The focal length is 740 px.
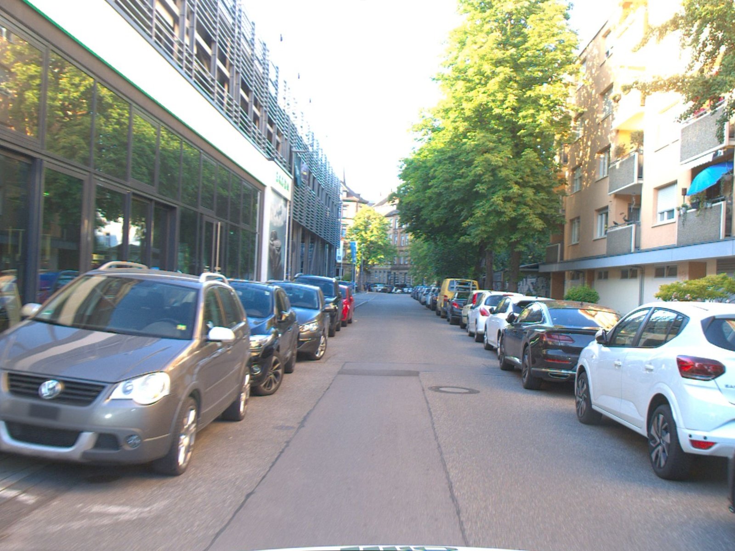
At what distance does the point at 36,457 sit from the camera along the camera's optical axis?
4989mm

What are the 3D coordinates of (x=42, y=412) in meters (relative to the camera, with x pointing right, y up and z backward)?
(-2.20, -0.88, -5.01)

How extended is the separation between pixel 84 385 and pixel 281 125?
29.7m

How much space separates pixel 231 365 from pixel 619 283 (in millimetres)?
28678

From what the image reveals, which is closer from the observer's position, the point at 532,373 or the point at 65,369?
the point at 65,369

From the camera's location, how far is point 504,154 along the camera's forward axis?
31.9 m

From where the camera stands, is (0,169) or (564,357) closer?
(564,357)

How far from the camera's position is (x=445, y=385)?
11744 millimetres

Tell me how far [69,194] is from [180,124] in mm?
19171

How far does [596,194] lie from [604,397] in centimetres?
3007

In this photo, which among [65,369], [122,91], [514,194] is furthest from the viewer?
[514,194]

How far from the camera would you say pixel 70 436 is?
203 inches

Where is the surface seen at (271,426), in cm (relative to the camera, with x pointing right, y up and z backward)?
(-105, -157, -809)

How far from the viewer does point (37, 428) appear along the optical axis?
16.6ft

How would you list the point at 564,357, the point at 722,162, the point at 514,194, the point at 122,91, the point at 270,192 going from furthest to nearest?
the point at 514,194, the point at 270,192, the point at 722,162, the point at 122,91, the point at 564,357

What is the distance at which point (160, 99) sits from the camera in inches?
611

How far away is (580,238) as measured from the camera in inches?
1563

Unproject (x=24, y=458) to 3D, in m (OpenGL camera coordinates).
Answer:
(-2.33, -1.18, -5.02)

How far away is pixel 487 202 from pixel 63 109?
21.0 m

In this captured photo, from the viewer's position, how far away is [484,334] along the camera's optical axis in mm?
21890

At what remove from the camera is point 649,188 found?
29163 mm

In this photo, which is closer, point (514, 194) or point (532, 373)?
point (532, 373)

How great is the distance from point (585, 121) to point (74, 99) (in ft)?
84.5
